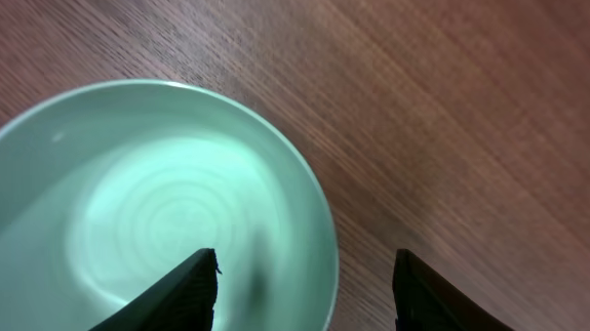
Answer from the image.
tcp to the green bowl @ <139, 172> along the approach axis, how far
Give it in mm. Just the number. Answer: 58
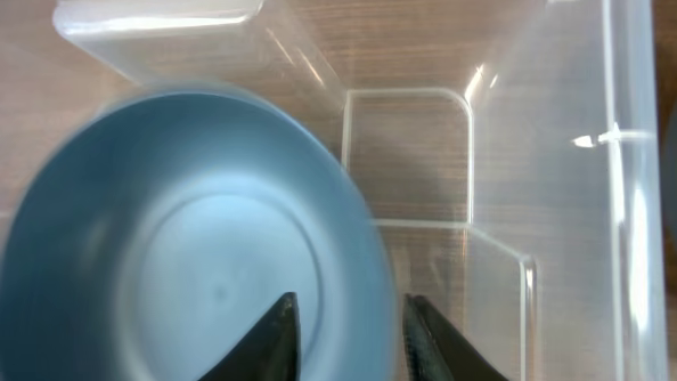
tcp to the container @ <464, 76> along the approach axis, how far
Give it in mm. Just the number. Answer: 139
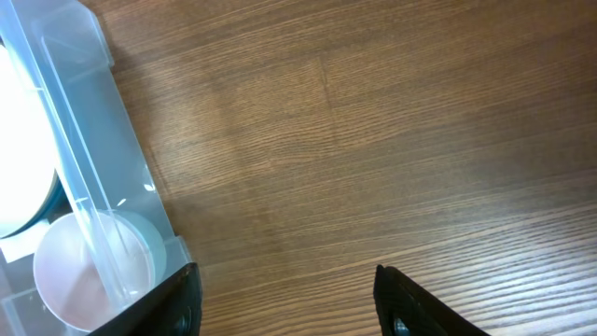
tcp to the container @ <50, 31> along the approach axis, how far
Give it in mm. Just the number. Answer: 194
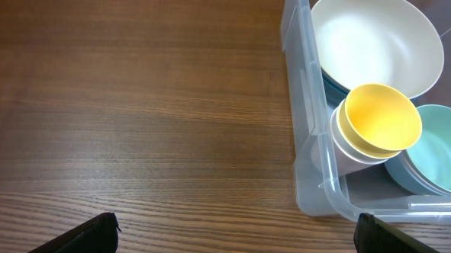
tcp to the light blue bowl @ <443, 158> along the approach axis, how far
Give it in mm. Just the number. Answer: 225
